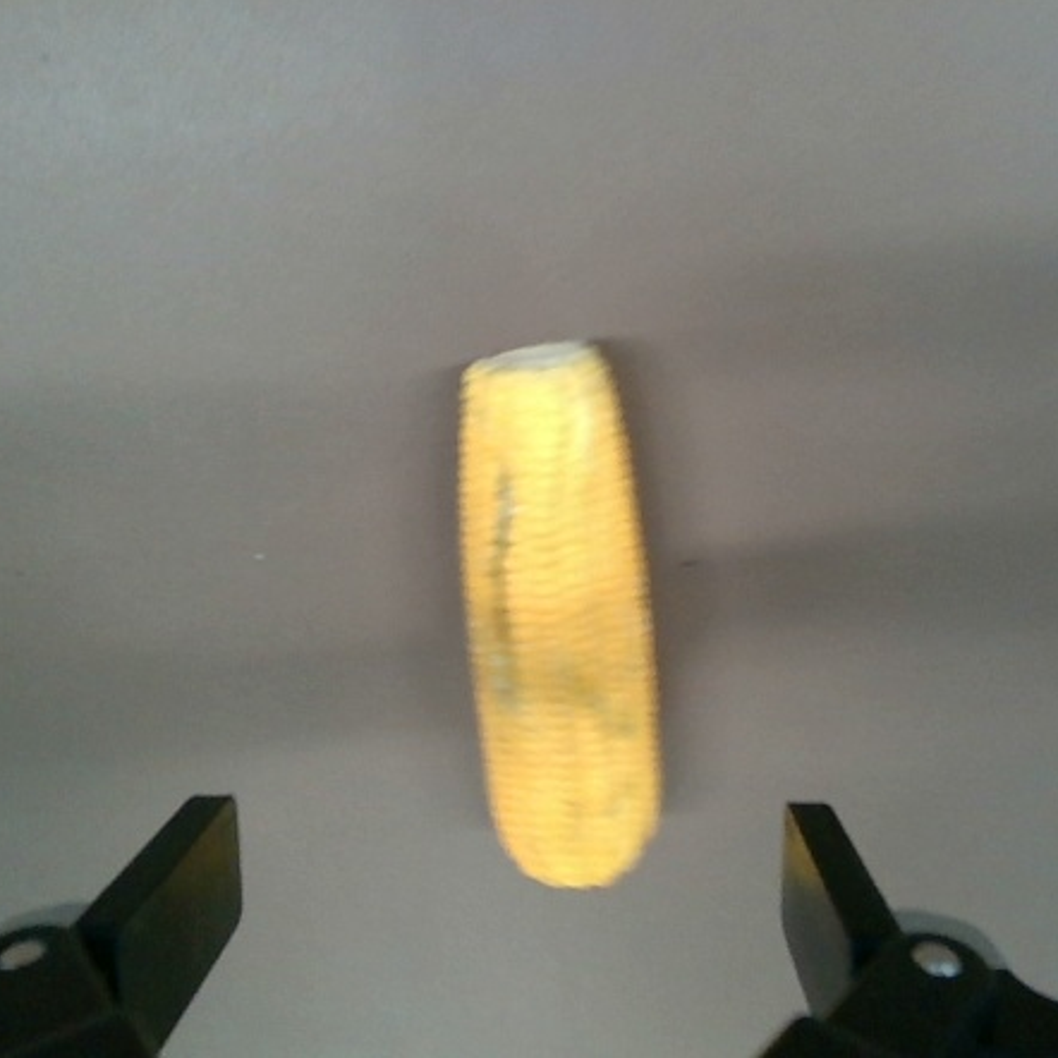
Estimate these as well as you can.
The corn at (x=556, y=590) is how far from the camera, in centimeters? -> Somewhere near 23.2cm.
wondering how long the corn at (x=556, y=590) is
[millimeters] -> It's 151mm long.
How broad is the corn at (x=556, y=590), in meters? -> Around 0.048m, I'd say.
